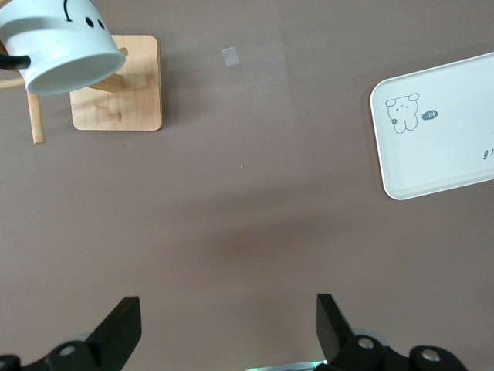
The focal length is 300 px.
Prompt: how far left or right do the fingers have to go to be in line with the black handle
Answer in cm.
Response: Left 17.3 cm

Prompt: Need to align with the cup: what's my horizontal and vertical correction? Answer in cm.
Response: Left 14.6 cm, up 17.4 cm

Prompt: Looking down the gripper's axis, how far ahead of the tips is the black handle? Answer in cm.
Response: 8.3 cm

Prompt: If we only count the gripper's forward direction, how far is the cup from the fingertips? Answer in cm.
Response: 9.4 cm

